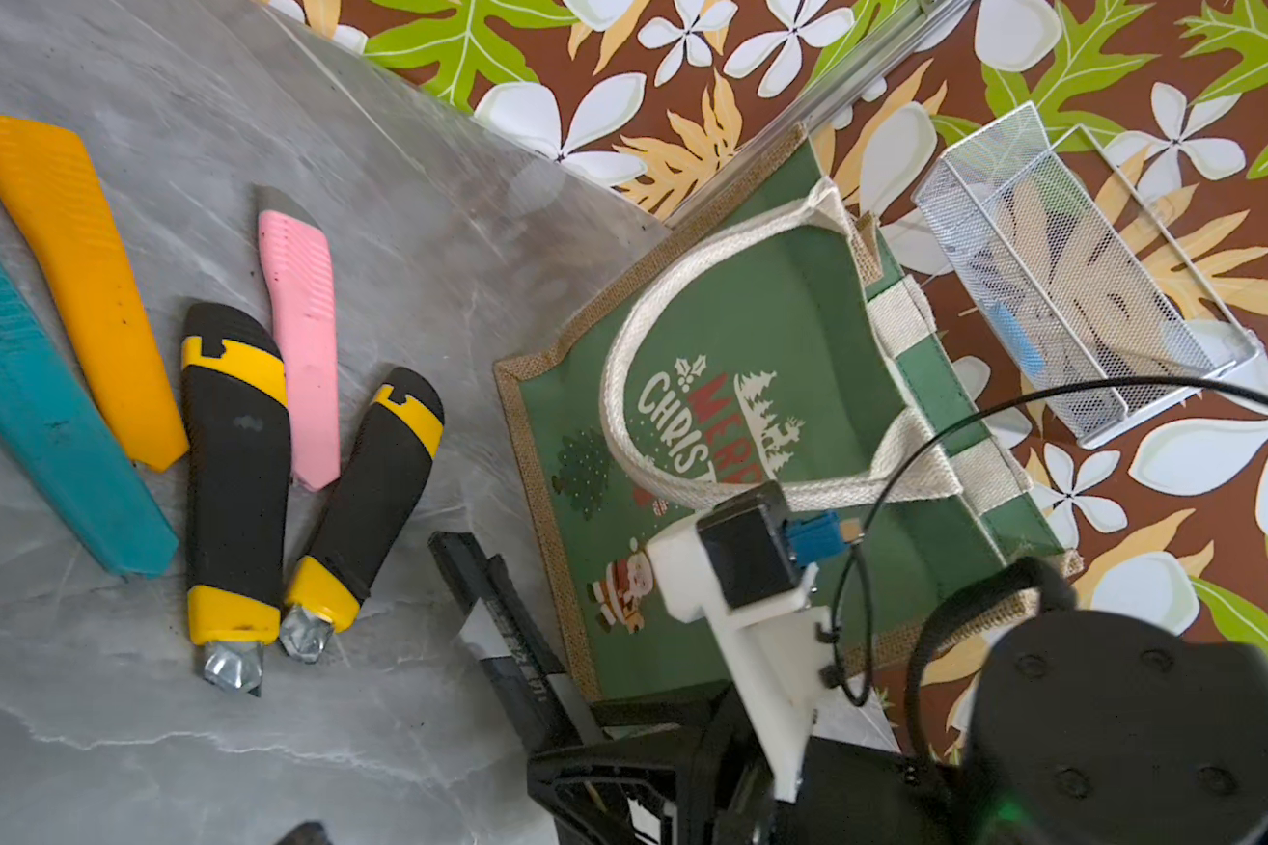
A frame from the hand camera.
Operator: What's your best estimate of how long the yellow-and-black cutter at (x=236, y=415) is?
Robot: 0.156 m
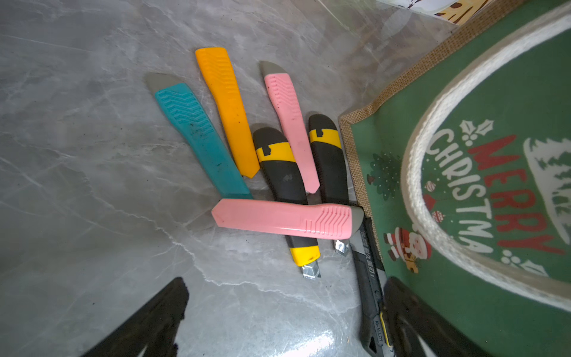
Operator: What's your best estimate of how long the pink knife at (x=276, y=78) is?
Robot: 0.165 m
